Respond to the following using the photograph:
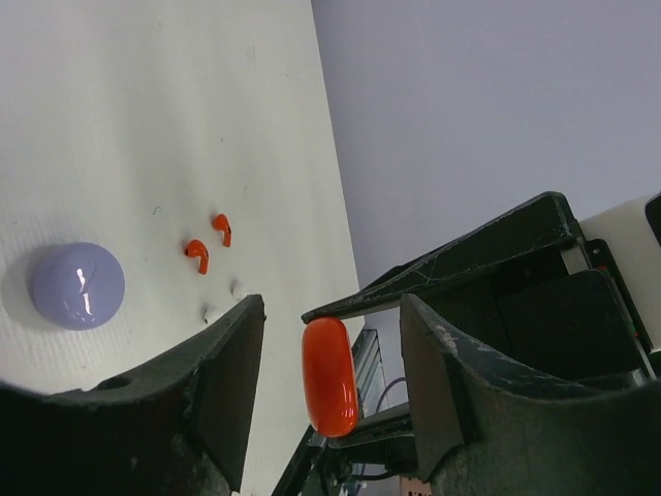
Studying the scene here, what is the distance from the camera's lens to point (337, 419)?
15.3 centimetres

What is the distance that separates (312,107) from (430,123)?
23.9 centimetres

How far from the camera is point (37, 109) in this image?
221 millimetres

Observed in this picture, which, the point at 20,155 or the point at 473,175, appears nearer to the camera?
the point at 20,155

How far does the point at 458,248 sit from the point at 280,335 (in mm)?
332

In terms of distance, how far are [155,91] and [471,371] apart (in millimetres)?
324

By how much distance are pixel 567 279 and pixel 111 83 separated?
0.298 m

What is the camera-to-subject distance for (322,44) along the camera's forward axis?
0.787 meters

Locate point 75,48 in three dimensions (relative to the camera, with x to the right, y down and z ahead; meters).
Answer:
(-0.163, -0.124, 0.248)

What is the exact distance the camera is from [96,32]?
10.39 inches

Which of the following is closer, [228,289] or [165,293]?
[165,293]

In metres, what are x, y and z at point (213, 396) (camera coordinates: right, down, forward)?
(-0.025, 0.031, 0.083)

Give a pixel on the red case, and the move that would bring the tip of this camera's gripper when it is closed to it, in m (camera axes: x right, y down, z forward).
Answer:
(331,376), offset (0.000, 0.030, 0.004)

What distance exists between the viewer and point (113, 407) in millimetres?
47

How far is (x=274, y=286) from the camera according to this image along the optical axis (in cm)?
46.9

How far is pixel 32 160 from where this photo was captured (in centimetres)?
21.5

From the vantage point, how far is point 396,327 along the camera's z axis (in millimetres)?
898

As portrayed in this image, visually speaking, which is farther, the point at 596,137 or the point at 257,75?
the point at 596,137
